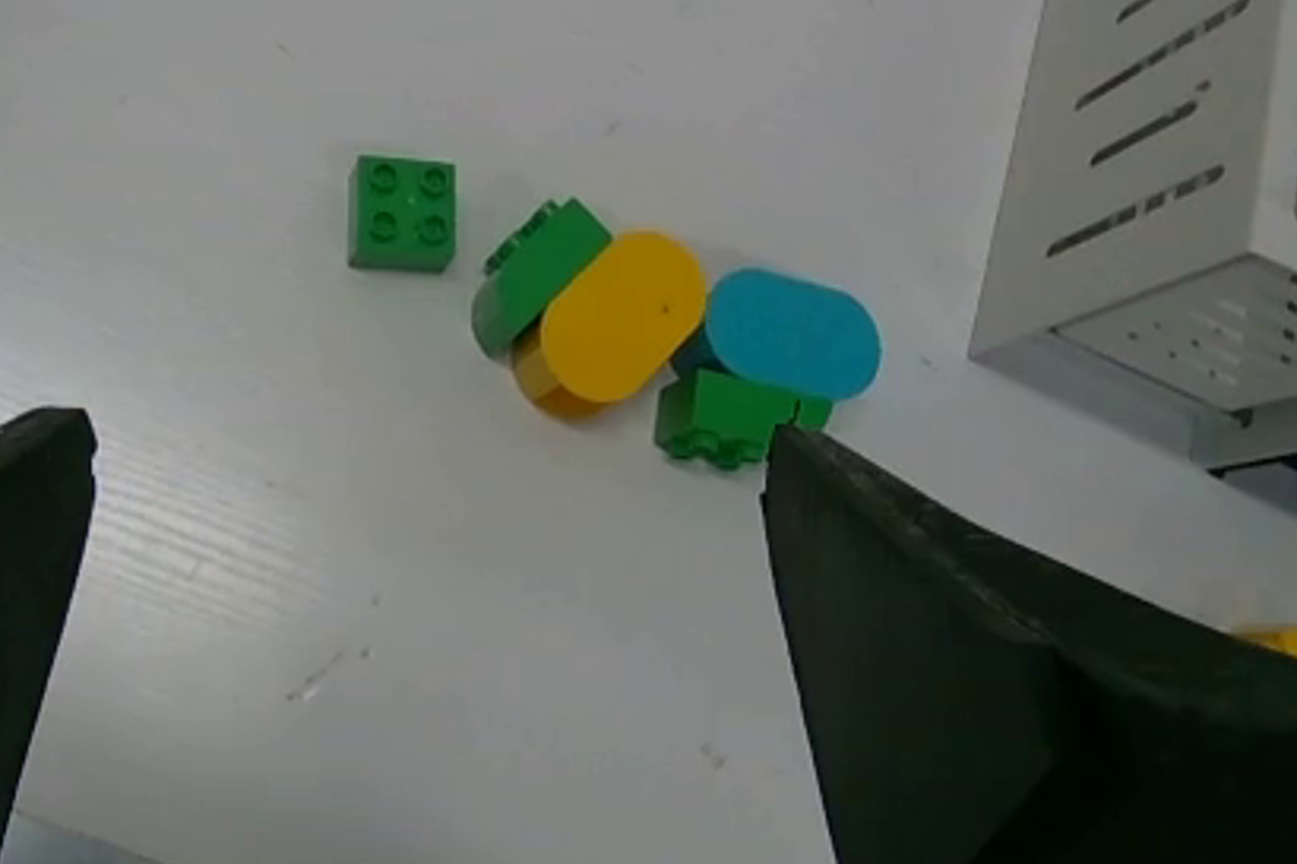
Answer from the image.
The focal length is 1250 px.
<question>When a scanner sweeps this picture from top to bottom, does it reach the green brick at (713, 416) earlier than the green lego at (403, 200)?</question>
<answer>No</answer>
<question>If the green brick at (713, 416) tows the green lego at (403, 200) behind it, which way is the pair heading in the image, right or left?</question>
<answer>Right</answer>
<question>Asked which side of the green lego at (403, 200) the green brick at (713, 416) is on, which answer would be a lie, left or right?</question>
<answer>Left</answer>
